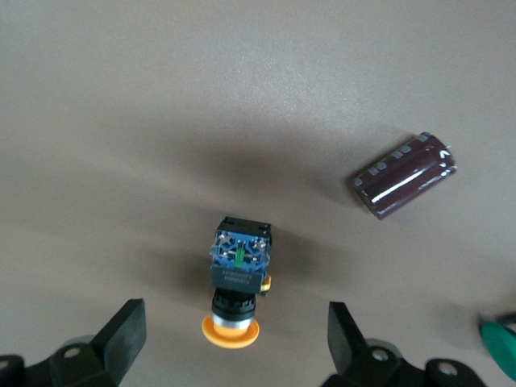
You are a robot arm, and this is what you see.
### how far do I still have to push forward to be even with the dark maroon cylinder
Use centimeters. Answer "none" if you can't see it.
1.9

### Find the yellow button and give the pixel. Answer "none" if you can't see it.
(236, 292)

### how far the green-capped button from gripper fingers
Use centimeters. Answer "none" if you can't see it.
17.8

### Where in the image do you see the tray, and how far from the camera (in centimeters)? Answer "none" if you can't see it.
none

